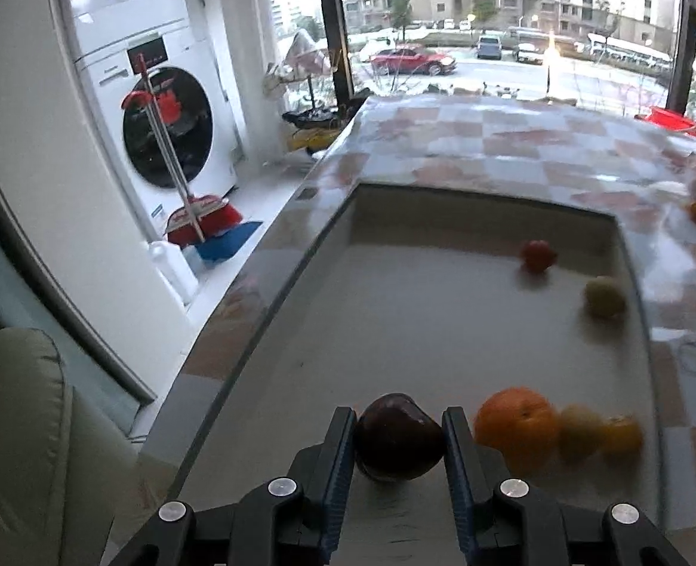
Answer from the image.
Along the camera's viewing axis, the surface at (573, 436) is 12.9 centimetres out.
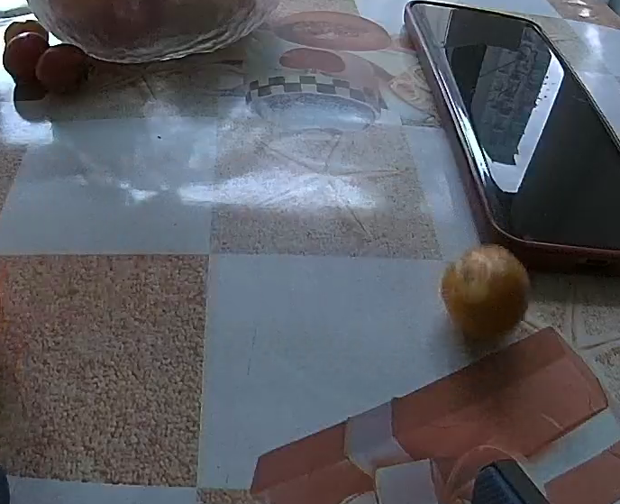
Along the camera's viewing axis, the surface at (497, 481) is 9.9 centimetres out.
